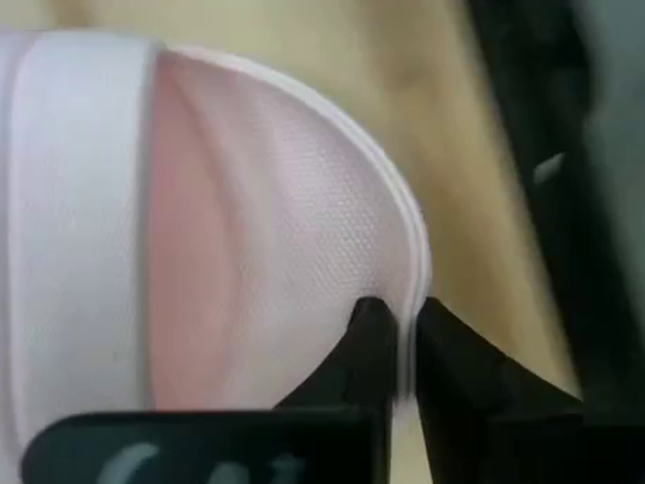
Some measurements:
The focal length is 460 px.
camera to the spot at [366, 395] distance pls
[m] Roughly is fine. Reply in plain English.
Measured from the camera, the spot at [366, 395] is 0.06 m away.
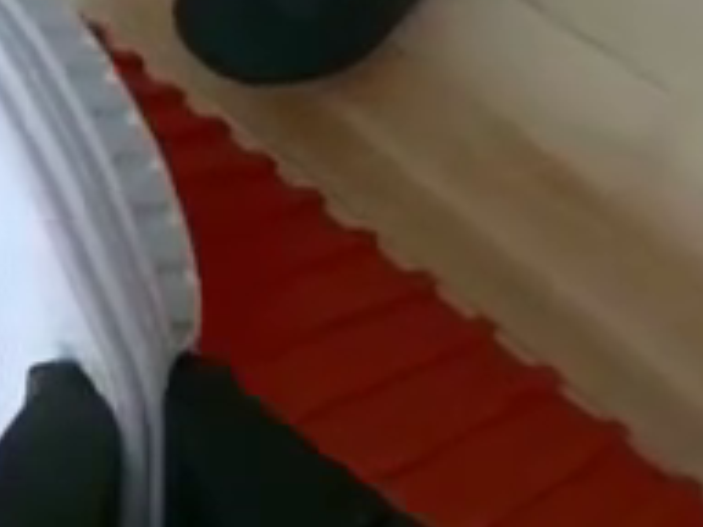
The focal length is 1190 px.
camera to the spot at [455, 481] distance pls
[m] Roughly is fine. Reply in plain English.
Measured from the camera, the spot at [455, 481] is 0.40 m away.
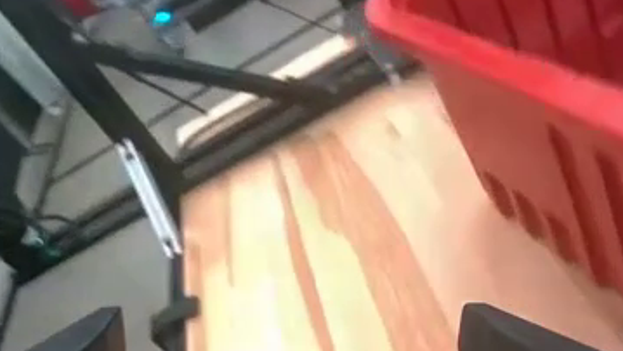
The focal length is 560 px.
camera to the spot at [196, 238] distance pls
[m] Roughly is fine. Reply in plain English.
Measured from the camera, the spot at [196, 238] is 0.66 m away.
